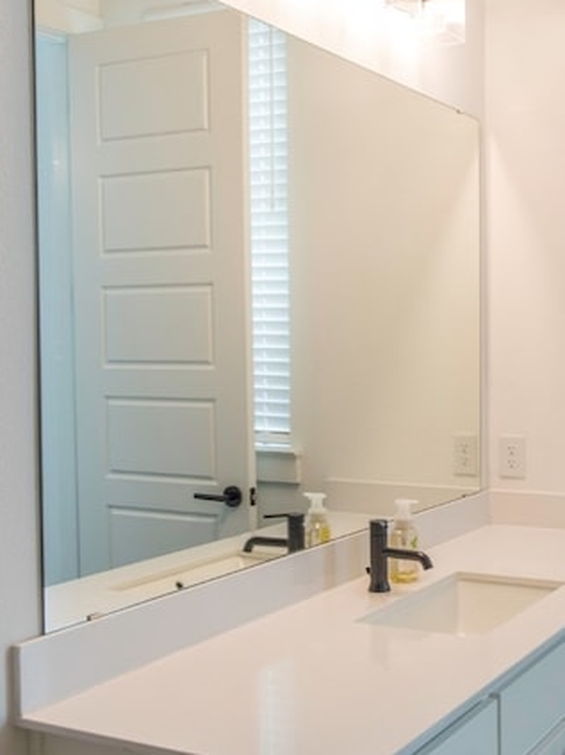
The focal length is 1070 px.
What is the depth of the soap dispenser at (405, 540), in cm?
223.6
